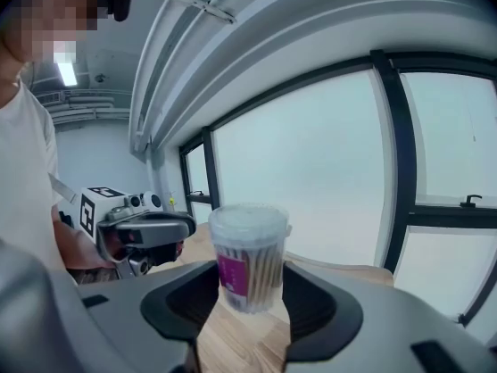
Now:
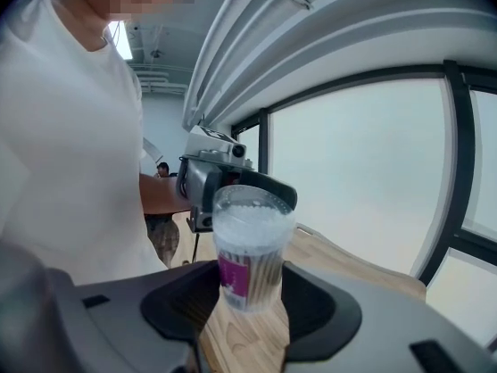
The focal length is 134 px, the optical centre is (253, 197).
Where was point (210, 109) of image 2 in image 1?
[155, 132]
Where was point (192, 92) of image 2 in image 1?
[133, 116]
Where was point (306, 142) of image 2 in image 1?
[249, 154]
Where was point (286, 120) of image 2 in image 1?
[229, 136]
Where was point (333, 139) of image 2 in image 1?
[272, 147]
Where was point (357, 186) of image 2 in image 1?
[302, 188]
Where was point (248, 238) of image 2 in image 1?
moved
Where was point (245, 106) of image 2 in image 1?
[187, 126]
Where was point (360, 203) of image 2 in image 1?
[309, 204]
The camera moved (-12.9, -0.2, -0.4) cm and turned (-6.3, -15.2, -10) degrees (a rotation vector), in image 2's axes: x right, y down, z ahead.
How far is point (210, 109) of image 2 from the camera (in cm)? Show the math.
Match in image 1: (155, 132)
Lens distortion: too large to triangulate
Depth by eye: about 194.8 cm
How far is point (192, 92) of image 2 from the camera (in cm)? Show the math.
Match in image 1: (133, 116)
Lens distortion: too large to triangulate
Depth by eye: about 124.7 cm
